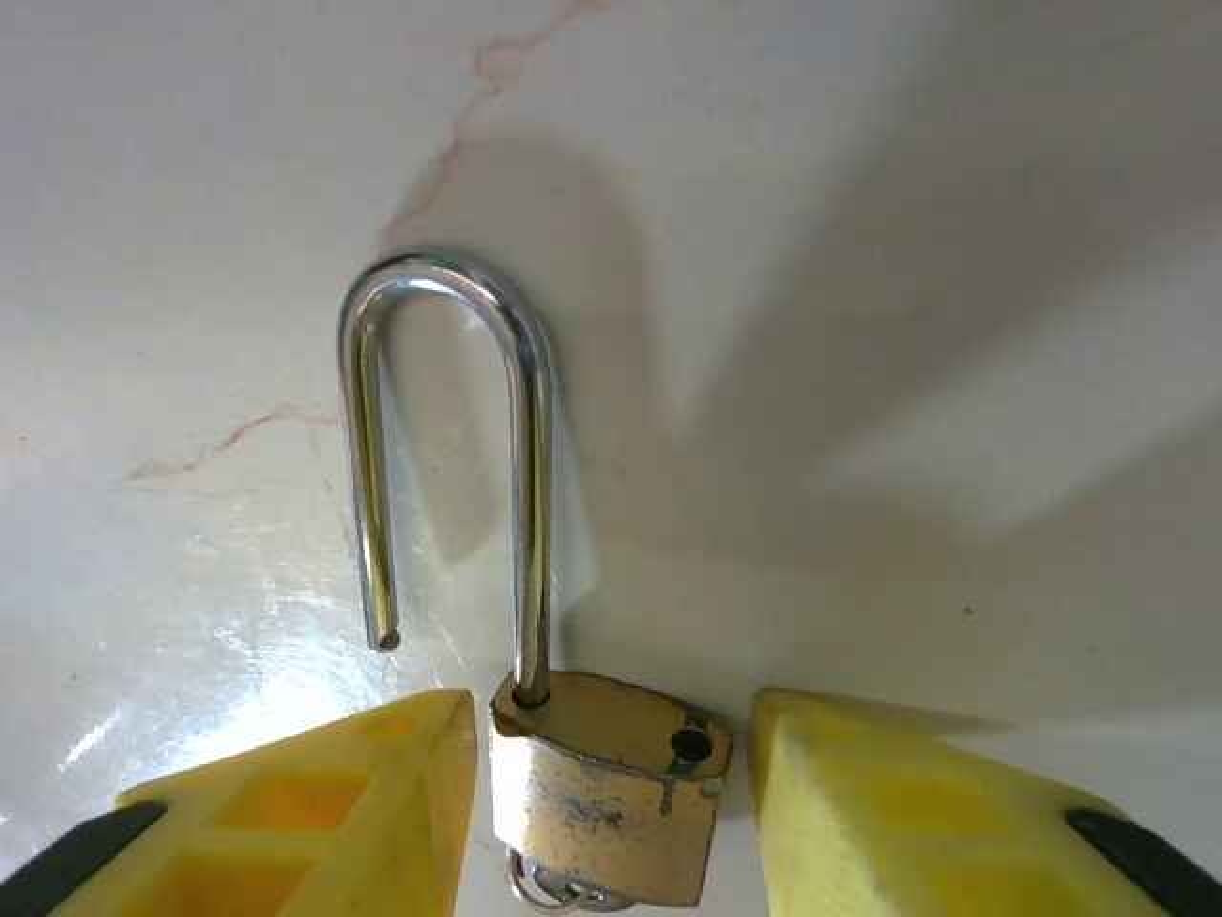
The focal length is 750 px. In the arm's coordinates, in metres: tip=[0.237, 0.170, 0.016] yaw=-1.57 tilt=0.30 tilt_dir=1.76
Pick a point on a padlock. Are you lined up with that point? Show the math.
Padlock: pixel (608, 788)
Going straight down, the gripper lands at: (618, 726)
Offset right in the picture ~ 0.002 m
Offset up in the picture ~ 0.002 m
Picture right, in the arm's axes = (cos(yaw), sin(yaw)) = (cos(-1.57), sin(-1.57)) = (0.001, -1.000)
Picture up, in the arm's axes = (-sin(yaw), cos(yaw)) = (1.000, 0.001)
Move = offset right * picture right + offset up * picture up = 0.002 * (0.001, -1.000) + 0.002 * (1.000, 0.001) = (0.002, -0.002) m
New position = tip + move = (0.237, 0.170) + (0.002, -0.002) = (0.239, 0.168) m
Distance to move = sqrt(0.002**2 + (-0.002)**2) = 0.003 m
Lined up (within 0.02 m)? 0.003 < 0.02, so yes
